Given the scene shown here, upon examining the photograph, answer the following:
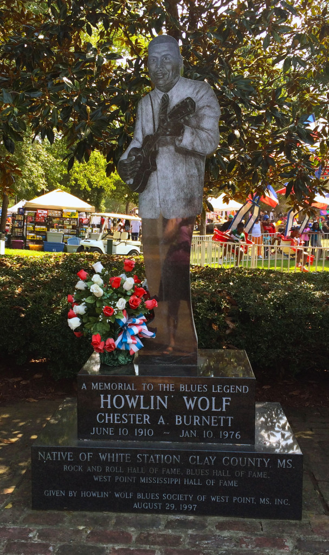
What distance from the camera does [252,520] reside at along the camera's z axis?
3381 mm

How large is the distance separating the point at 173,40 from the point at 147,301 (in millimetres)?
2032

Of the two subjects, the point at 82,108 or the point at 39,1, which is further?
the point at 39,1

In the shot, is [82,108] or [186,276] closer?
[186,276]

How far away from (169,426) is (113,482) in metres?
0.54

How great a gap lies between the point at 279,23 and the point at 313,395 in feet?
14.4

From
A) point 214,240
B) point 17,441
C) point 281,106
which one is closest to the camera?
point 17,441

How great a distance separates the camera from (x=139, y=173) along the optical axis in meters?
3.91

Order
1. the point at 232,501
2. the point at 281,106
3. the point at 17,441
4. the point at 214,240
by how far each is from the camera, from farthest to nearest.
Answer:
the point at 214,240
the point at 281,106
the point at 17,441
the point at 232,501

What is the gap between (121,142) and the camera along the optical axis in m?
5.36

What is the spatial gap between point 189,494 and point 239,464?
412 millimetres

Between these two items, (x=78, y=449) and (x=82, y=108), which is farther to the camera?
(x=82, y=108)

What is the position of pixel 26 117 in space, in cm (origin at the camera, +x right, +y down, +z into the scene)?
(-218, -253, 785)

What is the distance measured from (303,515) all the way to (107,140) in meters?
4.48

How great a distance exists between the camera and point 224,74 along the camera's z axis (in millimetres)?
6043

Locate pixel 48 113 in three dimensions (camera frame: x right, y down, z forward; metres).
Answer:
(-1.22, -1.73, 5.23)

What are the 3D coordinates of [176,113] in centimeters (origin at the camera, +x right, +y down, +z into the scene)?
(10, -126, 383)

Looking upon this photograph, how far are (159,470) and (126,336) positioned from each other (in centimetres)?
99

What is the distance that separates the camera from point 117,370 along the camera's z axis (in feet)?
12.4

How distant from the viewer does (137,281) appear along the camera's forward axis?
161 inches

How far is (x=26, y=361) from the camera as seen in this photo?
656 cm

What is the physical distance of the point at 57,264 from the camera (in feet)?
31.4

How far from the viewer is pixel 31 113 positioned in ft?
19.2
